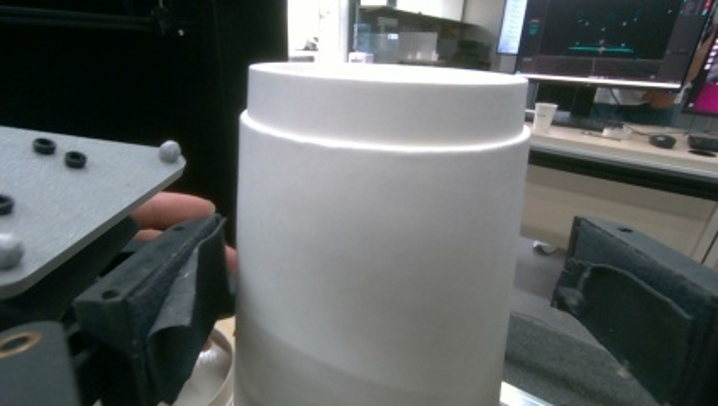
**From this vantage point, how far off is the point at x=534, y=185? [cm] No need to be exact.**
137 cm

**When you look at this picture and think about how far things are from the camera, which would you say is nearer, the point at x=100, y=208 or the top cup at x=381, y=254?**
the top cup at x=381, y=254

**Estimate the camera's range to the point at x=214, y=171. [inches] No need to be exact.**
59 in

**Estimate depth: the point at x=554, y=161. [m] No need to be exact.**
0.90 m

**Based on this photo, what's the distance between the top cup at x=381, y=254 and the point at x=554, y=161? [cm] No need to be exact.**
97 cm

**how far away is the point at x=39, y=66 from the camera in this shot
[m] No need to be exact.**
1.07 m

